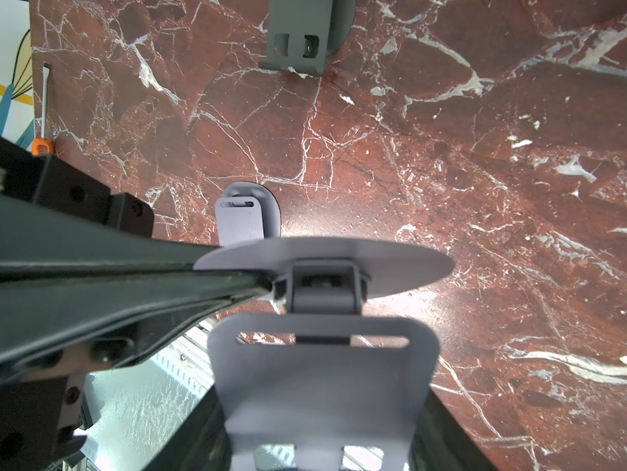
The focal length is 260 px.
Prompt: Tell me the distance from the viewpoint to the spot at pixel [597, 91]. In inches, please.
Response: 6.9 inches.

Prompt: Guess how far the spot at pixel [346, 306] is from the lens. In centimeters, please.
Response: 7.1 centimeters.

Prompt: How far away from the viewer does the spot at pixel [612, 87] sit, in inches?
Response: 6.8 inches.

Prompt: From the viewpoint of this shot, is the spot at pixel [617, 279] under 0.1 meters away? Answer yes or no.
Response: No.

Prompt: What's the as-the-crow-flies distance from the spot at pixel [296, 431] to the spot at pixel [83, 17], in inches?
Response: 19.2 inches.

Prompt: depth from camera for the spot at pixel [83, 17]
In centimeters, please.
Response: 33.1 centimeters.

